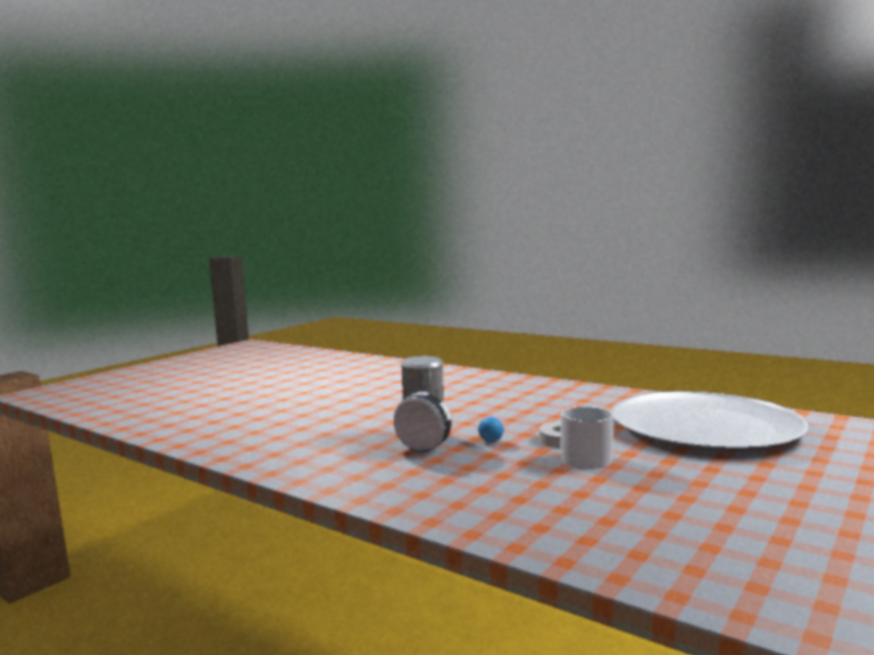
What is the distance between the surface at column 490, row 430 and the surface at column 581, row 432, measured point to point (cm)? 15.1 centimeters
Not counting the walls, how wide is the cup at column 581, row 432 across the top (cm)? 6.7 centimeters
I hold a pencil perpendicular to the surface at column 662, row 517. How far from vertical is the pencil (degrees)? 0 degrees
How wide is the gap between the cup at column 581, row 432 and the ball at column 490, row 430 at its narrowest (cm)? 9.7 centimeters
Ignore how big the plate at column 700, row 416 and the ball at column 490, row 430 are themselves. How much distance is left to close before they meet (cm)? 17.7 centimeters
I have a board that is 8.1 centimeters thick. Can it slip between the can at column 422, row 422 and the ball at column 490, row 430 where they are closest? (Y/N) N
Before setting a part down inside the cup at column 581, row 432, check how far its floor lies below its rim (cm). 6.3 centimeters
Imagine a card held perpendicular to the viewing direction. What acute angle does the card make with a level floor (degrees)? 80 degrees
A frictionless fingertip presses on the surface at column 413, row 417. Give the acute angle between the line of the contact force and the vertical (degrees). 90 degrees
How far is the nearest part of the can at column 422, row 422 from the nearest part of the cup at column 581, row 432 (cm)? 15.8 centimeters
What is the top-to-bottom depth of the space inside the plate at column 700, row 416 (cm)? 1.5 centimeters
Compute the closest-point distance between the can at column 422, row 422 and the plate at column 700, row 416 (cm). 26.2 centimeters
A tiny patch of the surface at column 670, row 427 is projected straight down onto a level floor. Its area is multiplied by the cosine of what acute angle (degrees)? 0 degrees
